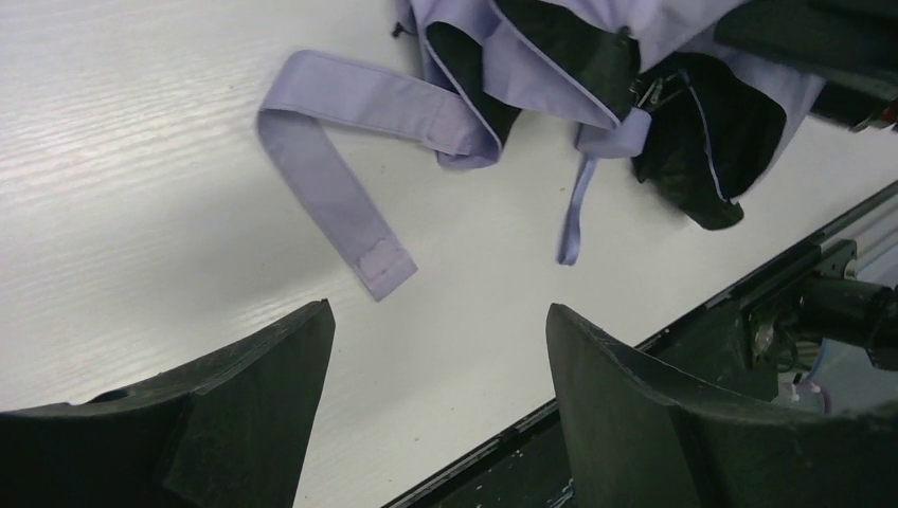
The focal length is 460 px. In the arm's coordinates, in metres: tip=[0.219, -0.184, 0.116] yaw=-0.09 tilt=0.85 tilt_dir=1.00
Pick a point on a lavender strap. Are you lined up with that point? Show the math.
Lavender strap: at (347, 92)
Going straight down, the gripper lands at: (352, 260)
Error right in the picture ≈ -0.004 m
Error up in the picture ≈ 0.084 m
Picture right, in the arm's axes = (cos(yaw), sin(yaw)) = (cos(-0.09), sin(-0.09)) = (0.996, -0.090)
Picture up, in the arm's axes = (-sin(yaw), cos(yaw)) = (0.090, 0.996)
Move = error right × picture right + error up × picture up = -0.004 × (0.996, -0.090) + 0.084 × (0.090, 0.996) = (0.004, 0.084) m
Target = tip + move = (0.219, -0.184) + (0.004, 0.084) = (0.223, -0.100) m
Distance to move = √(0.004² + 0.084²) = 0.084 m
Lined up (within 0.02 m)? 0.084 ≥ 0.02, so no
